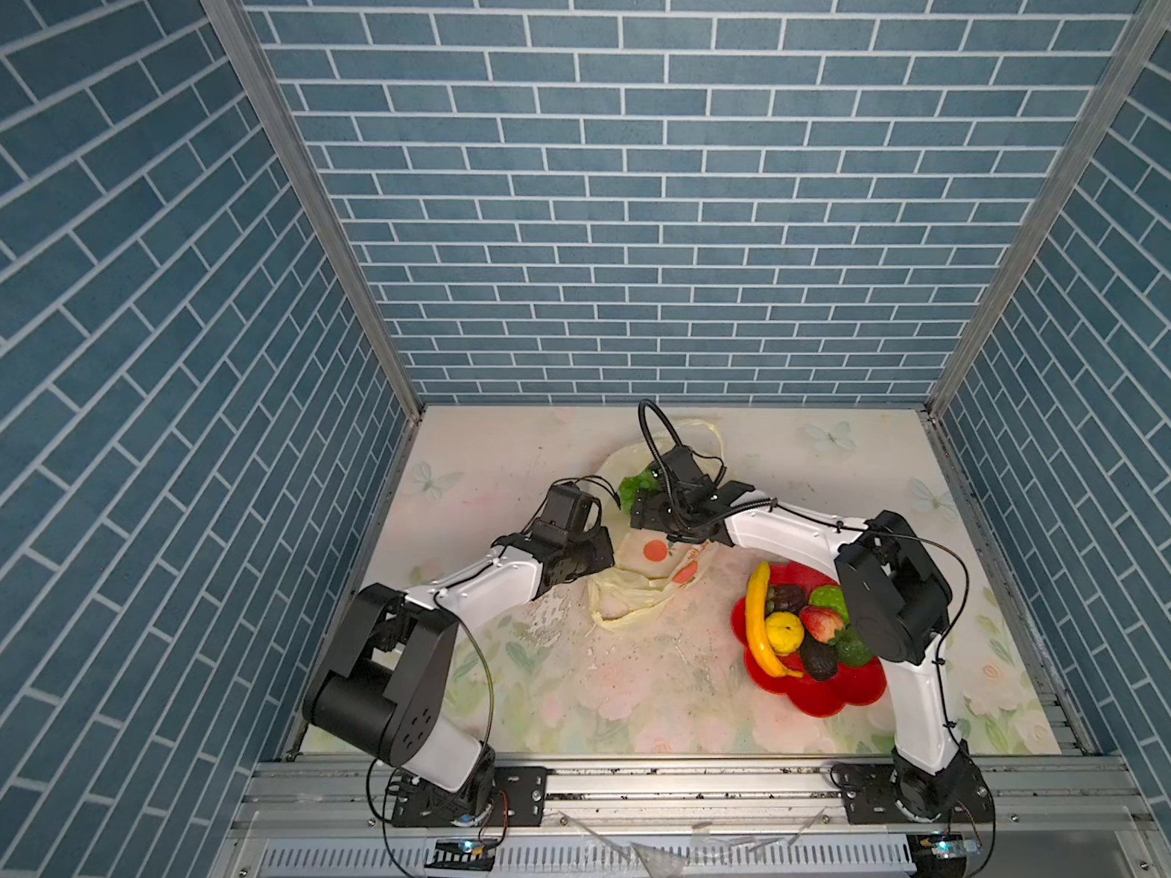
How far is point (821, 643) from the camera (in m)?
0.837
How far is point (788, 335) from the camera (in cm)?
112.9
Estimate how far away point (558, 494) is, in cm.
73.4
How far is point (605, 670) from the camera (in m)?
0.867
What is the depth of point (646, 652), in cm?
88.2
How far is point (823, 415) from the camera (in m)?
1.225
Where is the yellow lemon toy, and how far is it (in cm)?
(785, 631), 84.4 cm
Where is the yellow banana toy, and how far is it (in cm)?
(756, 593), 87.2 cm
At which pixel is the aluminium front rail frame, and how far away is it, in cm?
(605, 829), 73.2 cm
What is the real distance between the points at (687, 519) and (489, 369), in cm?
66.8
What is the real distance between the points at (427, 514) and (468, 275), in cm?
46.4
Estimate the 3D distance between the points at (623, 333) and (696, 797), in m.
0.817
